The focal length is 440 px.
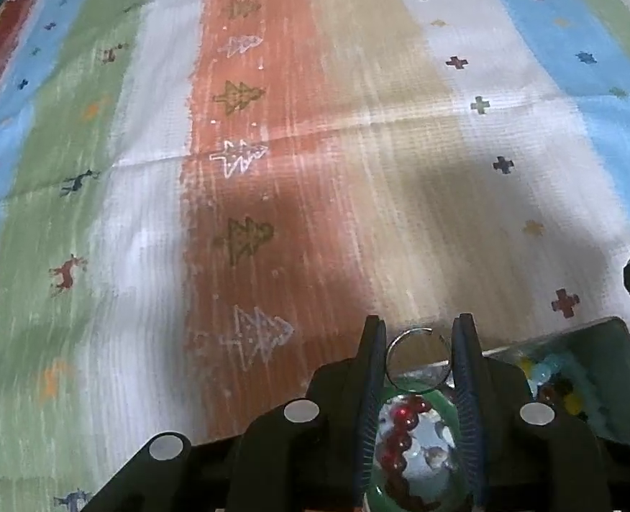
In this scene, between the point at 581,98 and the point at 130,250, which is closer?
the point at 130,250

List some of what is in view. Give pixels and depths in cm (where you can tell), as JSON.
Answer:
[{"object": "thin silver ring", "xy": [413, 339]}, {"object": "grey metal tray", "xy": [622, 360], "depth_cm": 17.4}, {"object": "striped cloth", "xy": [337, 107], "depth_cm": 32.9}]

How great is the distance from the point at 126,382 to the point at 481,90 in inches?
13.31

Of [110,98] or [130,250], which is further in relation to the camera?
[110,98]

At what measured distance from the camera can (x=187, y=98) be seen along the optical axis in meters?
0.347

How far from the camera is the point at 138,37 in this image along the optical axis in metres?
0.397

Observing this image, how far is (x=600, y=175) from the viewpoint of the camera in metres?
0.279

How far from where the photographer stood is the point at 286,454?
2.82 inches

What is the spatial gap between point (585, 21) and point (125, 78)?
48.4 cm

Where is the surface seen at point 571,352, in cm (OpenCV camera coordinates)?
(13.6, 5.5, 20.7)

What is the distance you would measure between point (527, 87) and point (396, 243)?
190 millimetres

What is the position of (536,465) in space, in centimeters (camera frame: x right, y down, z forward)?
(3.7, 3.8, 6.5)

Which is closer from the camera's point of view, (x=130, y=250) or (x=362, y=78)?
(x=130, y=250)

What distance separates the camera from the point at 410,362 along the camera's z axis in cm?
23.9

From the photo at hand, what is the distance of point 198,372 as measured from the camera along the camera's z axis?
24.3 centimetres

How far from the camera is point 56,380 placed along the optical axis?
24.7 centimetres

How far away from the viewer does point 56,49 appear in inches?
16.36

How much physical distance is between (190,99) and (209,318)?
0.627 ft
